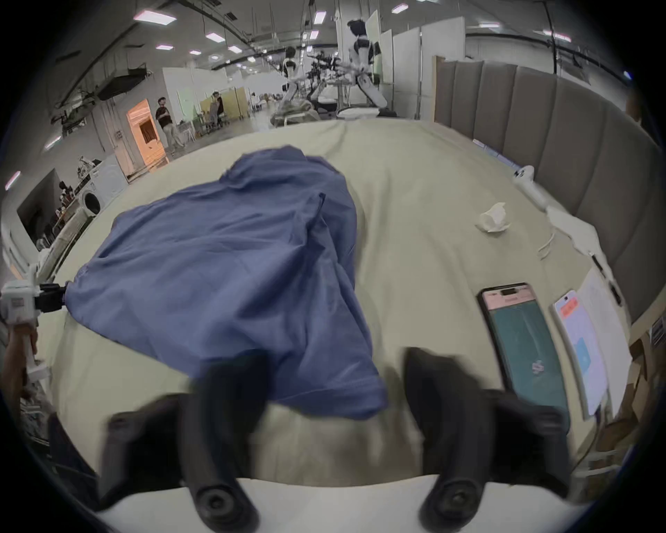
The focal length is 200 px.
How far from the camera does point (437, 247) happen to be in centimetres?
19.9

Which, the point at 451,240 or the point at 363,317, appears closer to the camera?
the point at 363,317

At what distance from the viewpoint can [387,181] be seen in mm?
308

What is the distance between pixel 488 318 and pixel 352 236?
0.592 ft

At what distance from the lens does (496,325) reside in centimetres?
12.8

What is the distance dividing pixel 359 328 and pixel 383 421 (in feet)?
0.297

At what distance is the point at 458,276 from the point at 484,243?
7.9 cm

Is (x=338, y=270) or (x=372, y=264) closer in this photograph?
(x=372, y=264)

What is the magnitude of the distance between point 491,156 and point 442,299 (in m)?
0.639

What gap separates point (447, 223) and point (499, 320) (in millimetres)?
141

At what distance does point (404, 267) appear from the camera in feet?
0.605

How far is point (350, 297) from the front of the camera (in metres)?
0.197

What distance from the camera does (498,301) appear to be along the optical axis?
143mm

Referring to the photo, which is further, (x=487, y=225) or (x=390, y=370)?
(x=487, y=225)

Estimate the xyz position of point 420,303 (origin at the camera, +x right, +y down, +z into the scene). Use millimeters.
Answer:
(76, 32, 157)

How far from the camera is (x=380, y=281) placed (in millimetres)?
177

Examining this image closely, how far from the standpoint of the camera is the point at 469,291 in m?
0.158

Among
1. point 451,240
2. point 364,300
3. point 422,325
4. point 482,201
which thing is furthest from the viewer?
point 482,201

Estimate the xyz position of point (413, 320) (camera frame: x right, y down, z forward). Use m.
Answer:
(0.065, 0.044, 0.148)

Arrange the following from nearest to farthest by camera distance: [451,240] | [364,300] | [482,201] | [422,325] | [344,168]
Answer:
[422,325] < [364,300] < [451,240] < [482,201] < [344,168]

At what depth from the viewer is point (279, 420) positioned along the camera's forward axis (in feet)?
0.357

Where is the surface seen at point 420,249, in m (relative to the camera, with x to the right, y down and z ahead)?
(0.094, -0.019, 0.199)

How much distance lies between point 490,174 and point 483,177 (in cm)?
5.2
